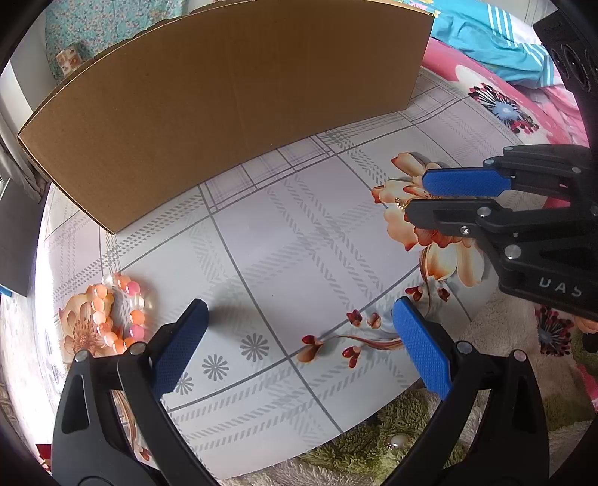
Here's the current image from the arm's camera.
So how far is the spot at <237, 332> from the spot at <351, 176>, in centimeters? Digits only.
12.4
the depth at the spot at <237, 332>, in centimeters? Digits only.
11.0
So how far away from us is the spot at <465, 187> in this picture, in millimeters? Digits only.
107
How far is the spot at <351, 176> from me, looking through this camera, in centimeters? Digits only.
15.5
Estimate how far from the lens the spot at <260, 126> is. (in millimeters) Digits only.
139
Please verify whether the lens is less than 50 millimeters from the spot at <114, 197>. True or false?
False
